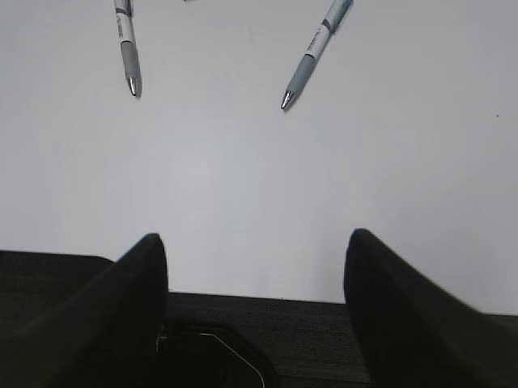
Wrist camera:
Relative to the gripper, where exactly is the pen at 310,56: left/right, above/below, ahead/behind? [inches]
right: 2.1 in, up: 1.1 in, forward: 10.3 in
